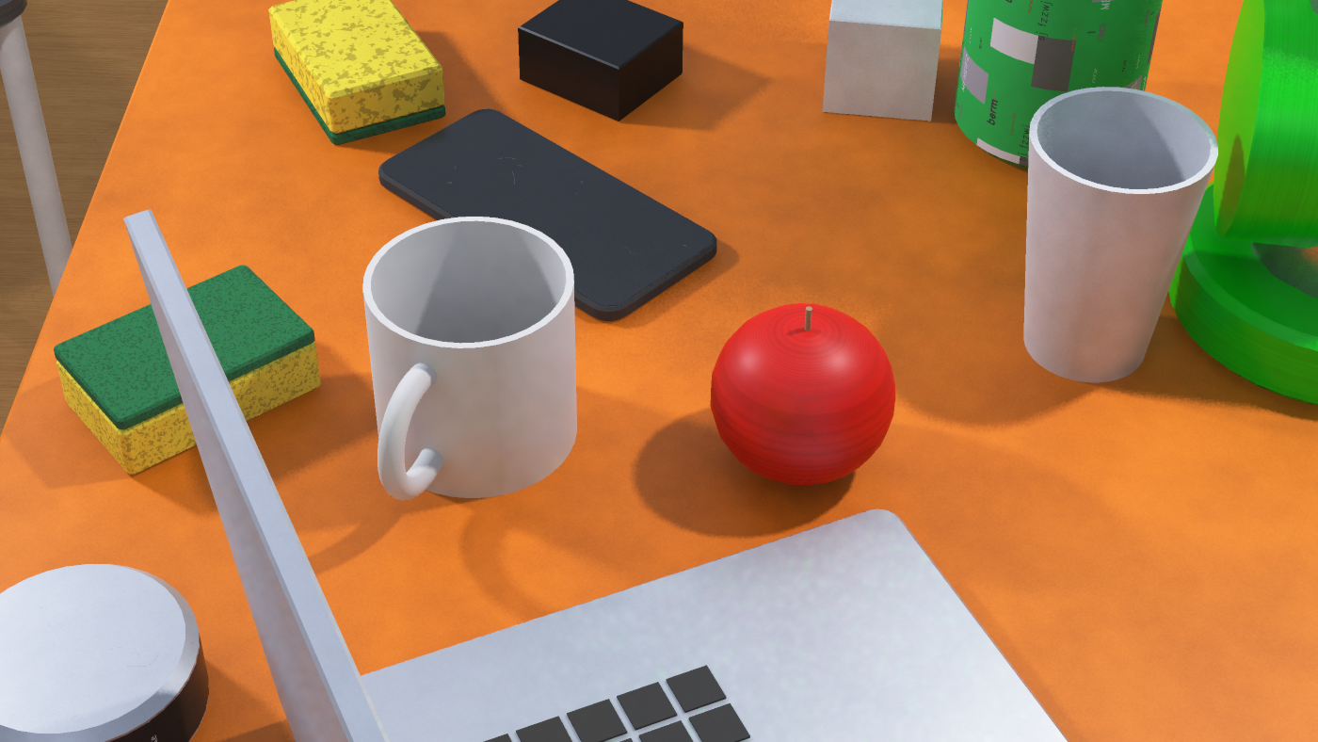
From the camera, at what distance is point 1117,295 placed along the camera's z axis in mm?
838

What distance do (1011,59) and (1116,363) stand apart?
6.54 inches

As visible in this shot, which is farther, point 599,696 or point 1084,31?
point 1084,31

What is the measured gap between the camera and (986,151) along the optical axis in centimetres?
99.3

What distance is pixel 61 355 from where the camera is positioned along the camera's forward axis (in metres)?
0.835

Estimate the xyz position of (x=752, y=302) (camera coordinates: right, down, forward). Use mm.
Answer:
(41, -30, 914)

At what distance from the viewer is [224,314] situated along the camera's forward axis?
2.806 ft

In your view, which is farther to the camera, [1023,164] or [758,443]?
[1023,164]

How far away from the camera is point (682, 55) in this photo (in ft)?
3.419

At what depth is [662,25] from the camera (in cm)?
102.6

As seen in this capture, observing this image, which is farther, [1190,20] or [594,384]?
[1190,20]

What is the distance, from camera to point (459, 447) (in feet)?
2.633

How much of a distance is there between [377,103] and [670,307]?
0.630 ft

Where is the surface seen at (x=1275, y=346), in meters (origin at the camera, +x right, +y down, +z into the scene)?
(0.254, -0.010, 0.854)

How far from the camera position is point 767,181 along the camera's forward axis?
983 mm

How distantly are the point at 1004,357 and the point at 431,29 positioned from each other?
0.370 metres

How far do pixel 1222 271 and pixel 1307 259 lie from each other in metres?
0.036
